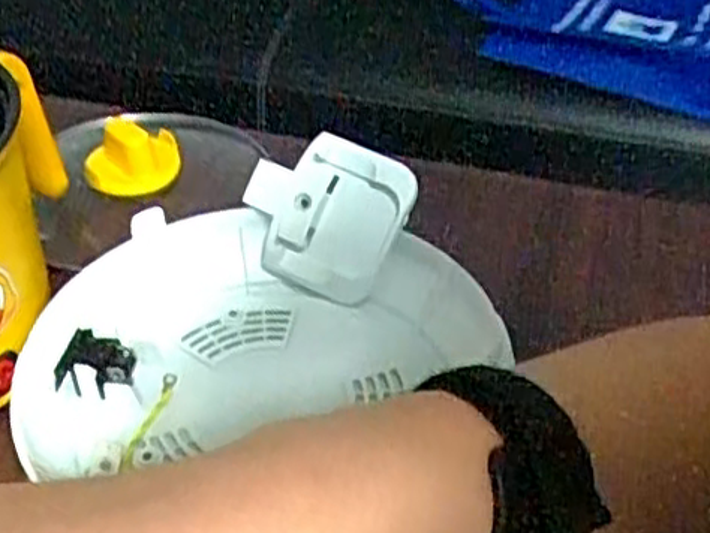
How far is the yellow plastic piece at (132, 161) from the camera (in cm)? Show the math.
Edge pixels: (83, 161), (181, 161)
True size: about 5.8 cm
Size in the image = 181 - 83 = 98 px
Focal length: about 950 px
Distance = focal length * true size / size in the image = 950 * 5.8 / 98 = 56.2 cm
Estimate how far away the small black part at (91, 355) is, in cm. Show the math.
Edge pixels: (54, 367), (134, 367)
True size: about 3.6 cm
Size in the image = 134 - 54 = 80 px
Distance = focal length * true size / size in the image = 950 * 3.6 / 80 = 42.8 cm
